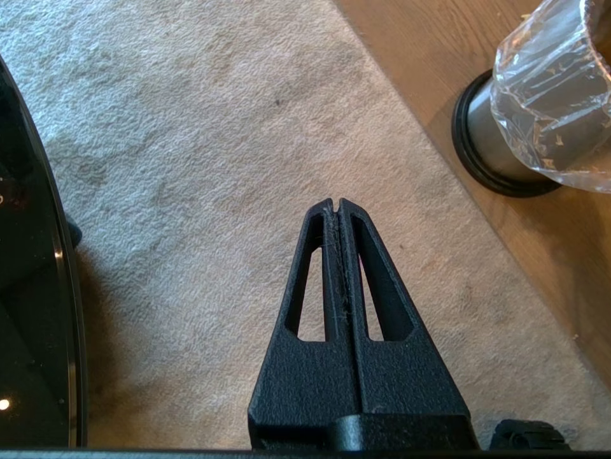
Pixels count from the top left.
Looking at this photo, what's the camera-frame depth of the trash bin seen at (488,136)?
26.2 inches
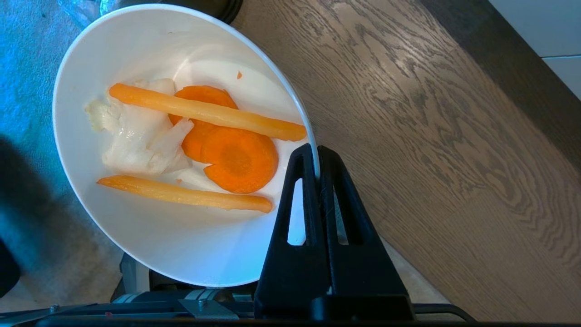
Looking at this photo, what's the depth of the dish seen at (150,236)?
6.0 inches
